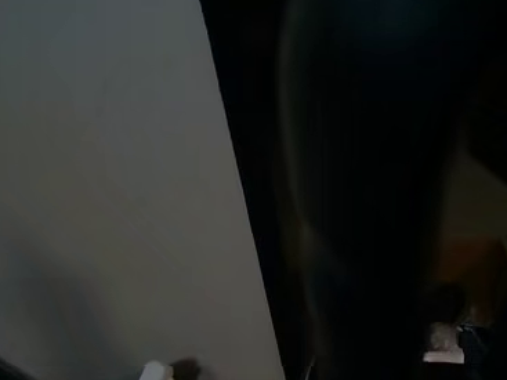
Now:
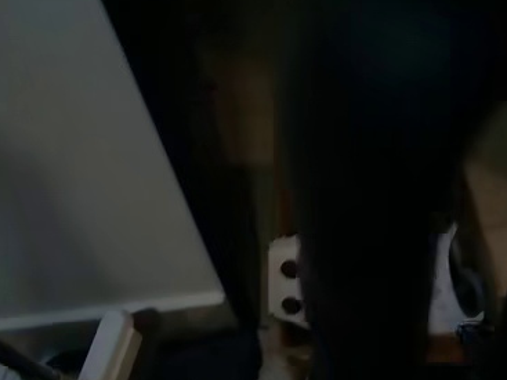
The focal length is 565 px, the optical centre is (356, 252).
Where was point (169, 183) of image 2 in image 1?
[254, 289]
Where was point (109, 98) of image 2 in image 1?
[216, 215]
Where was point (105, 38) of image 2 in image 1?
[222, 167]
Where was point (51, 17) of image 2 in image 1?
[182, 149]
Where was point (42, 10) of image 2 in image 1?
[175, 144]
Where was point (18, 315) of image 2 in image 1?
out of view
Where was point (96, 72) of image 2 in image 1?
[209, 194]
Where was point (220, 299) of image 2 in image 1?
out of view
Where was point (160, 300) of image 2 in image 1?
out of view
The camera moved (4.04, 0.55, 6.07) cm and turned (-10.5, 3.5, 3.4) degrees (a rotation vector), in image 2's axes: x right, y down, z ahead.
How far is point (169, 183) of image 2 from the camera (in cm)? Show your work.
In image 1: (254, 289)
Lens distortion: small
Without the rotation = (254, 289) rotated by (10.5, -3.5, -3.4) degrees = (217, 192)
Disparity in x = 217 − 169 = 48 px
Pixels from centre = 217 − 356 = -139 px
Depth = (focal length × move right − pixels from centre × move ahead) ÷ disparity = (565 × 4.04 − (-139) × 6.07) ÷ 48 = (2282.6 − (-843.73)) ÷ 48 = 3126.33 ÷ 48 = 65.1 cm
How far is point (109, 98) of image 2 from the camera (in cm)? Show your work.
In image 1: (216, 215)
Lens distortion: small
Without the rotation = (216, 215) rotated by (10.5, -3.5, -3.4) degrees = (169, 117)
Disparity in x = 169 − 109 = 60 px
Pixels from centre = 169 − 356 = -187 px
Depth = (focal length × move right − pixels from centre × move ahead) ÷ disparity = (565 × 4.04 − (-187) × 6.07) ÷ 60 = (2282.6 − (-1135.09)) ÷ 60 = 3417.69 ÷ 60 = 57.0 cm
